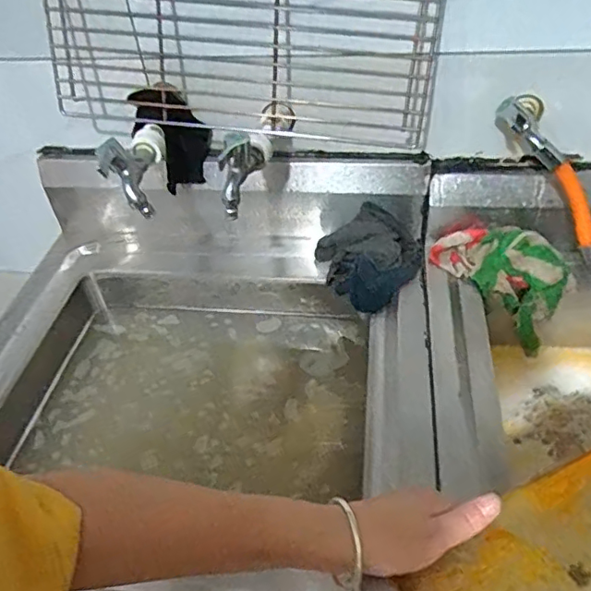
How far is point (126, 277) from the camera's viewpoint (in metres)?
0.914

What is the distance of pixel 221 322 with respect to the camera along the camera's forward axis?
3.014ft

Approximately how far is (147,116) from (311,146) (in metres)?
0.238

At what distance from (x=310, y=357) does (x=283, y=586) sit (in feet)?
1.260

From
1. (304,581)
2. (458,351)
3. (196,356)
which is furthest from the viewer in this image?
(196,356)

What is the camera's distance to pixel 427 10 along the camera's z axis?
2.191 feet

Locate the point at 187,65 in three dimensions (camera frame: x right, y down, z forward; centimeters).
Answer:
(-14.5, -31.1, 74.0)

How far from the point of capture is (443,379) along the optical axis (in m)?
0.652

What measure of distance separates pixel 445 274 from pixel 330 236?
188 millimetres

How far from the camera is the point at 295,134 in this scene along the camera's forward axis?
79.1 cm

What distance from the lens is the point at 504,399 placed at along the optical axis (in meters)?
0.797

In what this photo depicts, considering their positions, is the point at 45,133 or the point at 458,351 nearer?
the point at 458,351

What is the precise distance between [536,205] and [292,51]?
41.4 cm

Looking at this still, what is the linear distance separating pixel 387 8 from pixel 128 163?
381 mm

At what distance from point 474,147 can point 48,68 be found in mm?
620

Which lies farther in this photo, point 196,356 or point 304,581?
point 196,356

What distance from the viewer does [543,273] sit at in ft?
2.500

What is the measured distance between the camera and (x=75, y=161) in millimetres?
898

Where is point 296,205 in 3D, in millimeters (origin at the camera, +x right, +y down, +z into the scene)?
(2, -145, 885)

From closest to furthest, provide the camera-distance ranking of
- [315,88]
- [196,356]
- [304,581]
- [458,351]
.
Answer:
[304,581] < [458,351] < [315,88] < [196,356]

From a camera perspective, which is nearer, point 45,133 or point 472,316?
point 472,316

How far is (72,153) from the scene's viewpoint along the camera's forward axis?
89.6 centimetres

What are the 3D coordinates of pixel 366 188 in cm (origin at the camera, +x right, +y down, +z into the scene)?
(11.0, -16.6, 85.3)
